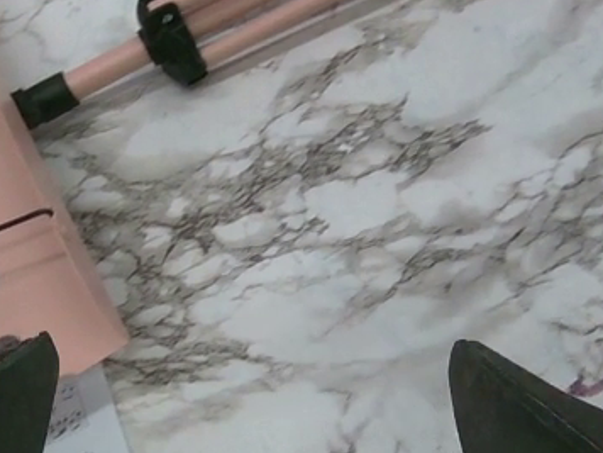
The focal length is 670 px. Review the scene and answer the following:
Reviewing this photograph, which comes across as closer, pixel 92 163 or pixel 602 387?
pixel 602 387

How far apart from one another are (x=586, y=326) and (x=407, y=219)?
0.116 meters

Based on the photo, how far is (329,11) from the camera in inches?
19.14

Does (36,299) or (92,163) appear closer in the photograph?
(36,299)

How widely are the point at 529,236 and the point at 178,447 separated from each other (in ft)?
0.758

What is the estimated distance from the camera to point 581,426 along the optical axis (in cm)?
9.4

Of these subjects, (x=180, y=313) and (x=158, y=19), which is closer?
(x=180, y=313)

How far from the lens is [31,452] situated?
0.130 metres

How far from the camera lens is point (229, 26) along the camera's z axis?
47.4 centimetres

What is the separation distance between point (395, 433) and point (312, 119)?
0.684 feet

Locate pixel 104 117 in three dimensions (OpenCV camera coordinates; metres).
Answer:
(-0.136, -0.074, 0.458)

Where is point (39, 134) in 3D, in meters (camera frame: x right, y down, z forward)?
(-0.181, -0.063, 0.458)

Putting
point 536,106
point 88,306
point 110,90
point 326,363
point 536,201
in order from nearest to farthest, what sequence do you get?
point 88,306
point 326,363
point 536,201
point 536,106
point 110,90

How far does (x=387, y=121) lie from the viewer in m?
0.437

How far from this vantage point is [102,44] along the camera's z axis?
49.2 cm

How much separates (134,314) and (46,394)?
0.824 ft

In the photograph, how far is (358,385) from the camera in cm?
35.5

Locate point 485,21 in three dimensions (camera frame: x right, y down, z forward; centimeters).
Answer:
(12.6, -14.1, 47.0)

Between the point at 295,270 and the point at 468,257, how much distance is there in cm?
10.0

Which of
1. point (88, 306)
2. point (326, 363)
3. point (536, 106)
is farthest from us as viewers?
point (536, 106)

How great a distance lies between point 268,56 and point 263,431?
0.258 m

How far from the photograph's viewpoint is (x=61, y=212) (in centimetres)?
35.0

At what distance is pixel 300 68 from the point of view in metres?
0.464
